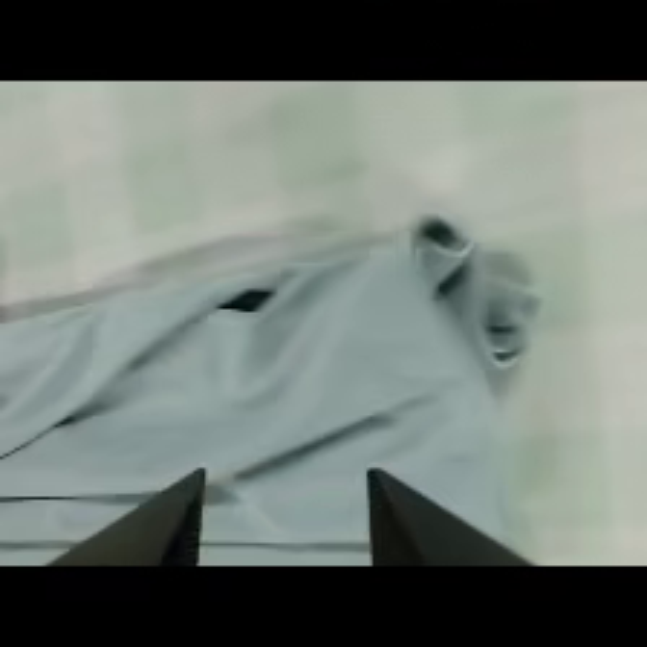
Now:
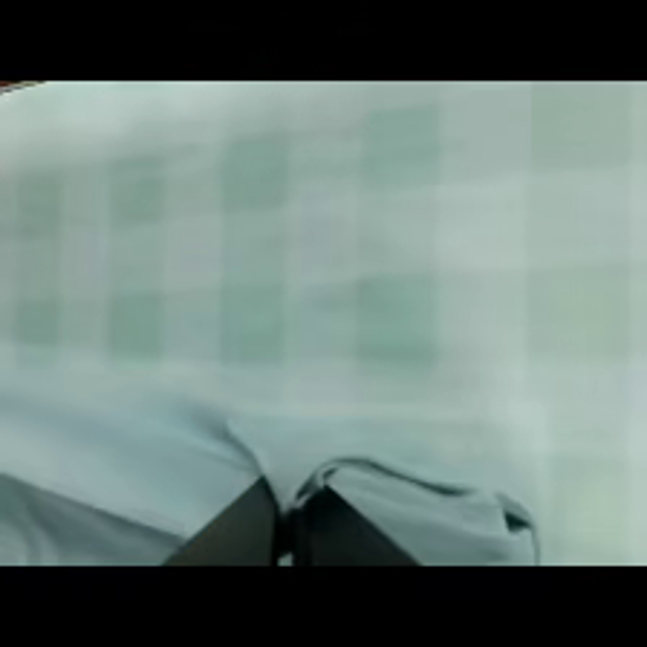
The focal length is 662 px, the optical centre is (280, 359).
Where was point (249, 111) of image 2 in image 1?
out of view
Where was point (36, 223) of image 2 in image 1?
out of view
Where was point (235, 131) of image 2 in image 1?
out of view
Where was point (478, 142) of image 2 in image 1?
out of view
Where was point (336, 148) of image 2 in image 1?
out of view
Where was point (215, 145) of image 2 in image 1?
out of view
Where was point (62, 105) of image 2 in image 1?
out of view
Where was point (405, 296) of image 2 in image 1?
[324, 113]
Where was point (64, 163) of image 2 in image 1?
out of view
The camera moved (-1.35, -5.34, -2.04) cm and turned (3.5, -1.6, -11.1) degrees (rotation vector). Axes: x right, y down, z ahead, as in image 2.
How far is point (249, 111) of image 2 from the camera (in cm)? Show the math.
In image 1: out of view, so can't triangulate
Depth ≈ 35.5 cm
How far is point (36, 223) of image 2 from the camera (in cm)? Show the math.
In image 1: out of view, so can't triangulate
Depth ≈ 42.7 cm
